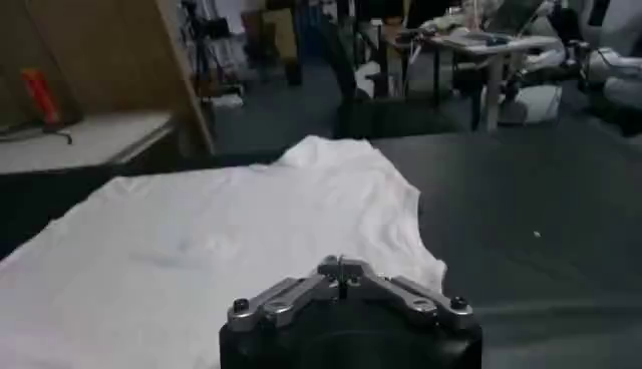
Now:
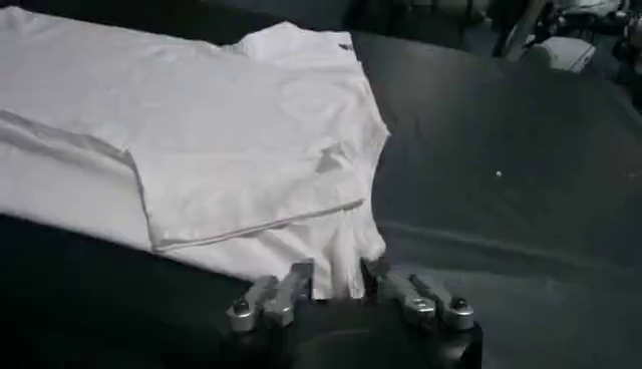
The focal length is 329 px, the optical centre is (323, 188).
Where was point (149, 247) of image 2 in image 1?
out of view
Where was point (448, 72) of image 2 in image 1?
[450, 154]
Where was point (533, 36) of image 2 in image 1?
[503, 96]
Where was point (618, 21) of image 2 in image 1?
[572, 68]
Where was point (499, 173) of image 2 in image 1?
[537, 233]
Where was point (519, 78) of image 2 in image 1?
[512, 142]
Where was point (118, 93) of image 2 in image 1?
[179, 251]
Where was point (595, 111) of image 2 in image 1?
[593, 152]
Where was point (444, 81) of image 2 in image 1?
[450, 163]
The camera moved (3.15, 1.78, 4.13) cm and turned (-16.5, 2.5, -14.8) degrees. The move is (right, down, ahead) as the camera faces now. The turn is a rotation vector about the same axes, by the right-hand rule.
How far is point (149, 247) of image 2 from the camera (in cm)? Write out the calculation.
Match in image 1: out of view, so can't triangulate
Estimated depth ≈ 23.7 cm
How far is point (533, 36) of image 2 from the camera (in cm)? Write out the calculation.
Match in image 1: (503, 96)
Lens distortion: small
Corrected for the turn = (503, 96) rotated by (16.5, -2.5, 14.8) degrees = (535, 42)
Disparity in y = 42 − 36 = 6 px, too small to triangulate
Estimated depth ≈ 164.8 cm
